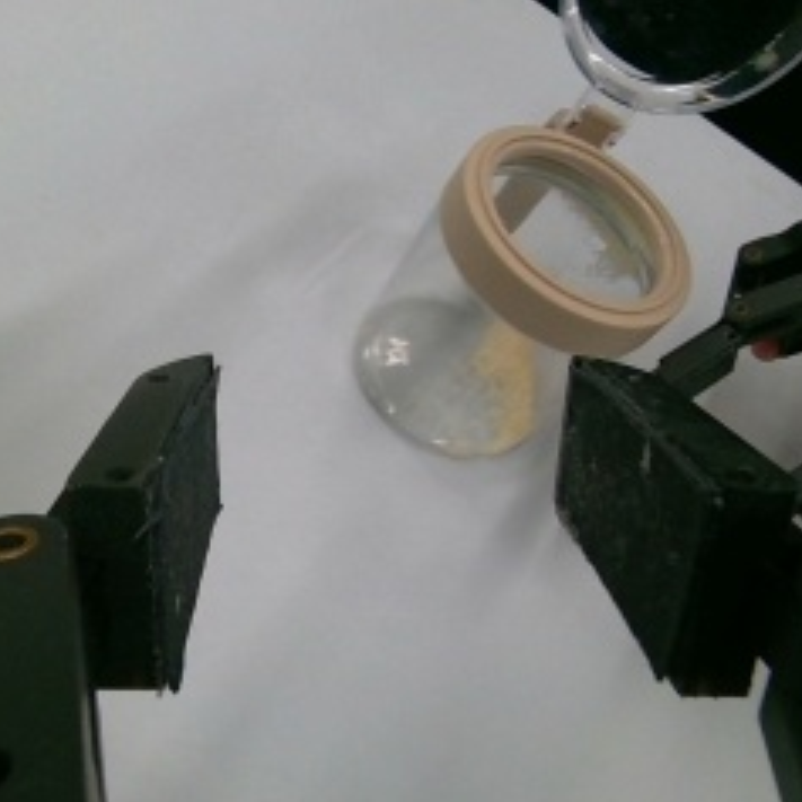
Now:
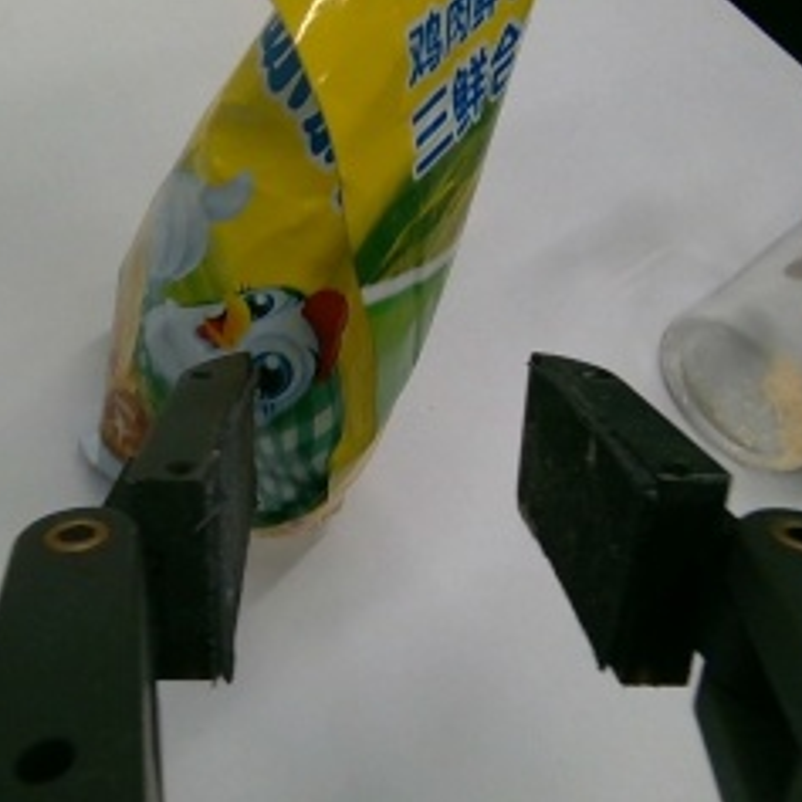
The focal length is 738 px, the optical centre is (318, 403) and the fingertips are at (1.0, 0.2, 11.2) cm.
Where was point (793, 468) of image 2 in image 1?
[507, 449]
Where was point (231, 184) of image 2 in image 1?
out of view
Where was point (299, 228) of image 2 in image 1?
out of view
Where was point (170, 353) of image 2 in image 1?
out of view
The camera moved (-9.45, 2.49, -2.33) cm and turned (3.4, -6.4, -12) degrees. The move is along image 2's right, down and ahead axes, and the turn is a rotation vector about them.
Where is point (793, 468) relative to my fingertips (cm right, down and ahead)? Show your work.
Same point in image 1: (507, 449)
Lens distortion: small
Without the rotation = (507, 449) rotated by (-3.4, 6.4, 12) degrees = (580, 544)
Shift in x = 580 - 793 = -213 px
Pixels from centre = 580 - 318 = 262 px
Depth = (focal length * move right - pixels from centre * move ahead) / shift = (738 * (-9.45) - 262 * (-2.33)) / (-213) = (-6974.1 - (-610.46)) / (-213) = -6363.64 / (-213) = 29.9 cm
Right of the camera ≈ 19.5 cm
Down from the camera ≈ 2.7 cm
From the fingertips = (right, down, depth) - fingertips = (19.5, 2.7, 29.9) - (1.0, 0.2, 11.2) = (18.5, 2.5, 18.7) cm
Between the fingers? no
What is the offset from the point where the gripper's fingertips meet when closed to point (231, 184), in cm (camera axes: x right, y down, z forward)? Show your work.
Same point in image 1: out of view, so can't triangulate
Depth by eye ≈ 13.4 cm
Right of the camera = (x - centre x) * depth / focal length = (231 - 318) * 13.4 / 738 = -1.6 cm
Down from the camera = (y - centre y) * depth / focal length = (184 - 403) * 13.4 / 738 = -4.0 cm
From the fingertips = (right, down, depth) - fingertips = (-1.6, -4.0, 13.4) - (1.0, 0.2, 11.2) = (-2.6, -4.2, 2.2) cm
Between the fingers? no
